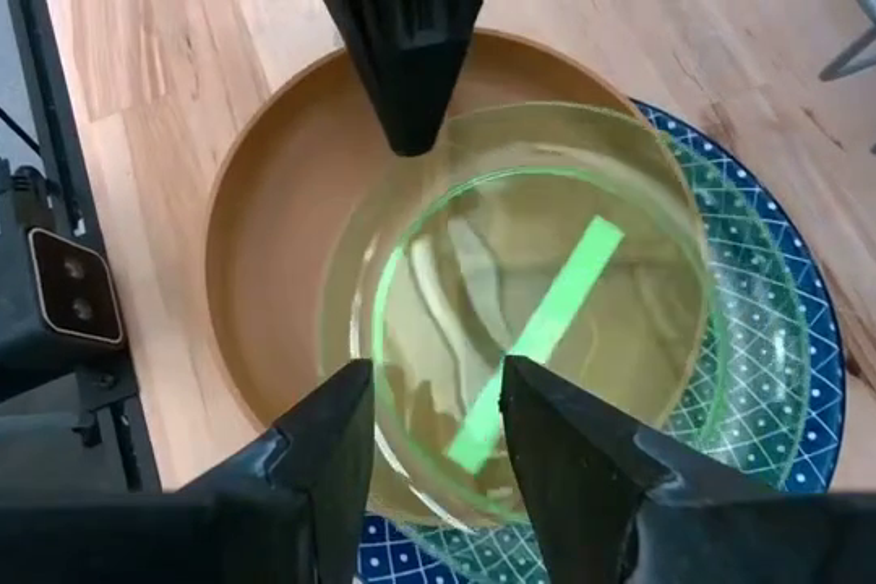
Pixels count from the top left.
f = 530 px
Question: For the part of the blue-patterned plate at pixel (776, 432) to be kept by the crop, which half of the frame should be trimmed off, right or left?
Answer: left

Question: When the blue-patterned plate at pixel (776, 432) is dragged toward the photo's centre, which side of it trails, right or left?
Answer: right

